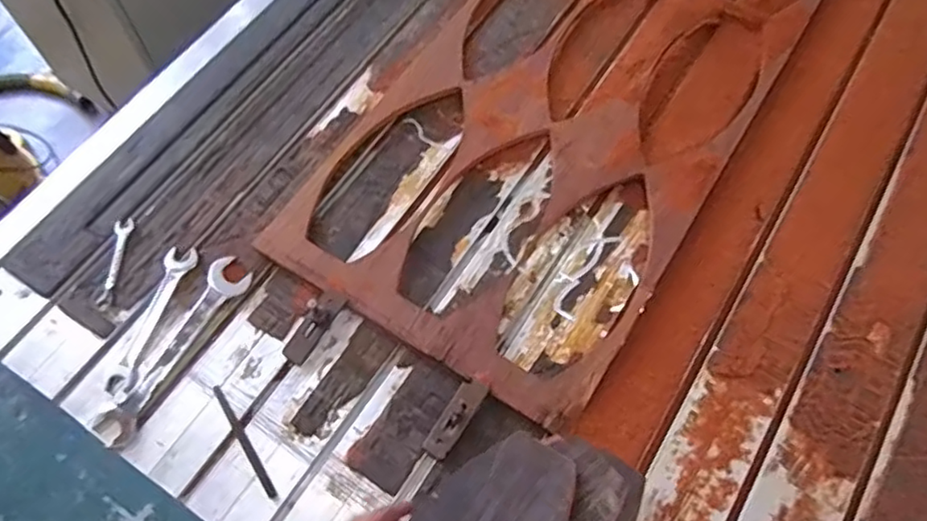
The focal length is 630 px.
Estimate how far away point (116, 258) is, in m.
0.800
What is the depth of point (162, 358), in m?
0.745
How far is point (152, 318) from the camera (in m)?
0.766
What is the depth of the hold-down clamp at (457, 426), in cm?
69.9
